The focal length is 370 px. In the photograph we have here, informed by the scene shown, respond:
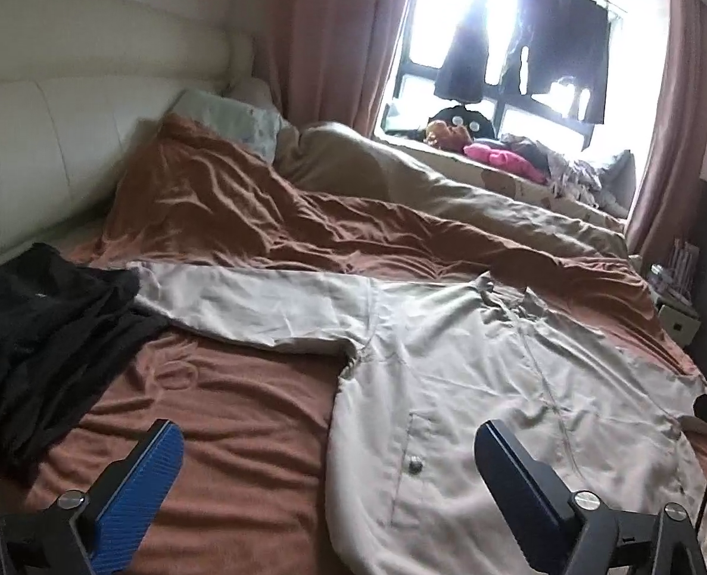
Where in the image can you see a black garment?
(25, 344)

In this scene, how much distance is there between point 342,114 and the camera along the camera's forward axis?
4.797ft

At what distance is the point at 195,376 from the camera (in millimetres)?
381

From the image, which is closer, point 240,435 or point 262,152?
point 240,435

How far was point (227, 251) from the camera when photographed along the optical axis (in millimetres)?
704

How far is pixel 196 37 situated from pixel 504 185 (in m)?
1.483

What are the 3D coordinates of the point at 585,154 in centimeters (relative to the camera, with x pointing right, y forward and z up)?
(152.7, 193.9, 89.4)

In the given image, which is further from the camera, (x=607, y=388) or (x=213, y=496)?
(x=607, y=388)

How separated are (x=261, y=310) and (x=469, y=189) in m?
0.961

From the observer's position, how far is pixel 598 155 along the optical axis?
1848 mm

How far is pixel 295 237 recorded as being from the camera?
810 mm

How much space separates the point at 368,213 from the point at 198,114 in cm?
60.6

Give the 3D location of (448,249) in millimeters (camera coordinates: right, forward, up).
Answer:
(246, 929, 99)

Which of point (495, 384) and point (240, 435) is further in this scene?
point (495, 384)

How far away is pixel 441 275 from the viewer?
2.706 ft

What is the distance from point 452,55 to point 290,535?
6.214ft

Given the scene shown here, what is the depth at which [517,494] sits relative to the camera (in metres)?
0.083

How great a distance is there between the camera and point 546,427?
42.6 cm
